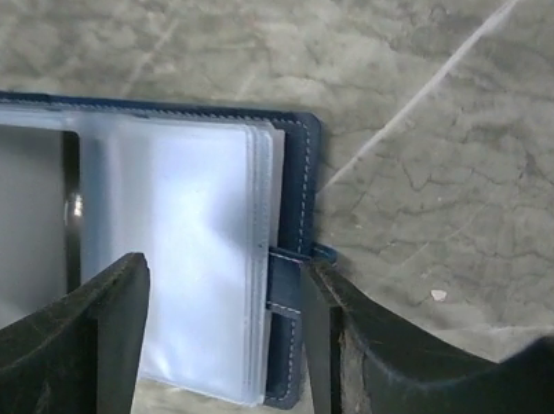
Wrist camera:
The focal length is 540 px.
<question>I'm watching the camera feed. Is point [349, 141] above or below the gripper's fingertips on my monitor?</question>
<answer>Point [349, 141] appears above the gripper's fingertips in the photo.</answer>
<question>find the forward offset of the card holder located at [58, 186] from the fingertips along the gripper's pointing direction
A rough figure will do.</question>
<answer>Still 4cm.</answer>
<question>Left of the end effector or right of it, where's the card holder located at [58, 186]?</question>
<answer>Left.</answer>
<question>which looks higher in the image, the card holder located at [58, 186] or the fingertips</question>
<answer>The card holder located at [58, 186] is higher in the image.</answer>
